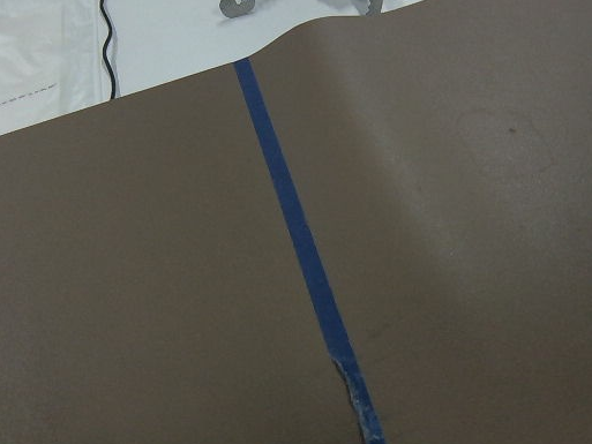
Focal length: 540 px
1. Along the viewing direction, how far away is the spot at pixel 381,431?
The image puts the spot at pixel 381,431 at a depth of 21.1 cm.
2. What depth does the camera see the spot at pixel 501,324 at?
Along the camera's viewing axis, the spot at pixel 501,324 is 22.5 cm out.
3. What depth does the camera see the spot at pixel 12,13 at?
Relative to the camera, the spot at pixel 12,13 sits at a depth of 58.0 cm.
4. Depth check: is the spot at pixel 113,129 in front of the spot at pixel 524,133 from the camera's point of view? Write 1 for yes and 0 for no.
0
5. I'd like the distance from the camera to the spot at pixel 523,47.
In this image, the depth of the spot at pixel 523,47 is roughly 30.3 cm.
6. What's the depth to the spot at pixel 443,141?
From the lens, the spot at pixel 443,141 is about 27.8 cm away.
7. Let me check the distance from the spot at pixel 524,133 to the spot at pixel 501,324.
The estimated distance from the spot at pixel 501,324 to the spot at pixel 524,133 is 10.6 cm.
